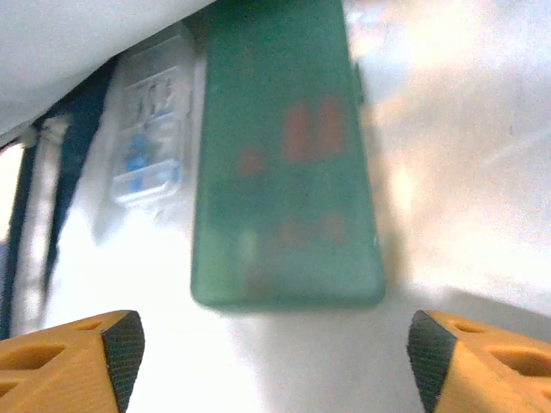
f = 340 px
If you measured from the camera, how much farther would the surface at (131, 195) be than the surface at (64, 349)? No need to be exact. Roughly 4 inches.
If you measured from the camera, how much farther would the surface at (187, 176) be than the surface at (502, 336)? No need to be exact. Roughly 4 inches.
If you measured from the camera, how much farther would the surface at (169, 179) be than the surface at (475, 388)? No need to be exact. Roughly 4 inches.
What's the 3D distance the surface at (475, 388) to the surface at (131, 195)? No need to be exact. Roughly 7 inches.
Not the pixel distance, the real one: how far is the surface at (169, 179) from the surface at (502, 336)? No need to be exact. Roughly 6 inches.
What depth does the camera see the surface at (109, 339) at? No need to be exact. Roughly 3 inches.
For the log: distance between the surface at (187, 176) and the surface at (109, 339)? No need to be exact. Roughly 4 inches.
